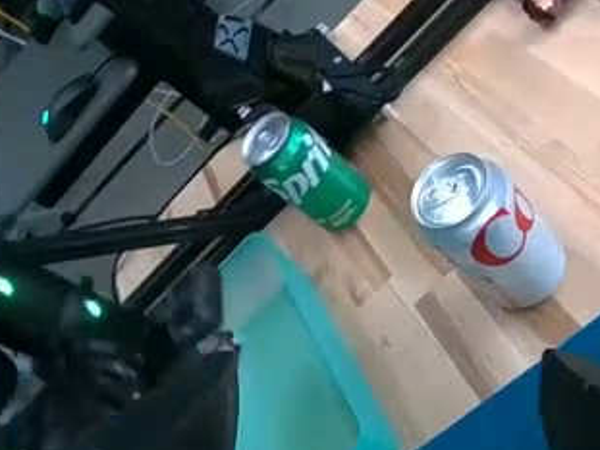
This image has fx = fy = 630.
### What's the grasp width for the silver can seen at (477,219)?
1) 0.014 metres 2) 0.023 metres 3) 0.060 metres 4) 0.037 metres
3

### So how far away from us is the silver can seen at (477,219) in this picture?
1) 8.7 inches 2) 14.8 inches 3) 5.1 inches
2

